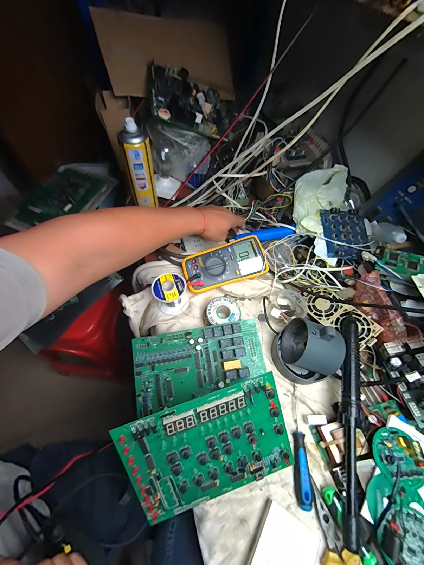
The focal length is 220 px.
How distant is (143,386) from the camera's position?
0.38 m

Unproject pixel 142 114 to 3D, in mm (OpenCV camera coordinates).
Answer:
(-189, -459, 613)

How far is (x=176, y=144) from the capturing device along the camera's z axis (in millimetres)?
595

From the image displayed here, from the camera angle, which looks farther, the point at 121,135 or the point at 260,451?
the point at 121,135

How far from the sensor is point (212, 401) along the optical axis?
292mm

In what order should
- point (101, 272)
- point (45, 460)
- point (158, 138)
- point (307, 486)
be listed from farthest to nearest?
1. point (158, 138)
2. point (45, 460)
3. point (307, 486)
4. point (101, 272)

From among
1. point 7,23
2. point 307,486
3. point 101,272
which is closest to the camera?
point 101,272

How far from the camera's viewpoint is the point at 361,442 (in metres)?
0.34

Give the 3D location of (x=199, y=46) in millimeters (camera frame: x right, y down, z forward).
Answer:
(-38, -692, 659)

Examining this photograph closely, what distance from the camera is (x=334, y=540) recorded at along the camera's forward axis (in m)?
0.30

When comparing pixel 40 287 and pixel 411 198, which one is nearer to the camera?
pixel 40 287

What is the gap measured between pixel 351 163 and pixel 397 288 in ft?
1.39

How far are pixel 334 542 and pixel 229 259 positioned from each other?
0.45 m

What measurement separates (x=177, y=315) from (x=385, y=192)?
1.803 ft

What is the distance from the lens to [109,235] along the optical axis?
0.903 feet

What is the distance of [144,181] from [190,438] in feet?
1.73

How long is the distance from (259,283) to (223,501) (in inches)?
14.83

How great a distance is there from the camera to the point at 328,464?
1.158 ft

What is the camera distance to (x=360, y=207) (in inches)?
22.56

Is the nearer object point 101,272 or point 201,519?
point 101,272

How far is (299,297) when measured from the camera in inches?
18.84

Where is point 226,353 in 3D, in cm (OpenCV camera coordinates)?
(2.5, 12.3, 39.0)

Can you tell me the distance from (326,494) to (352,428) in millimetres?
101
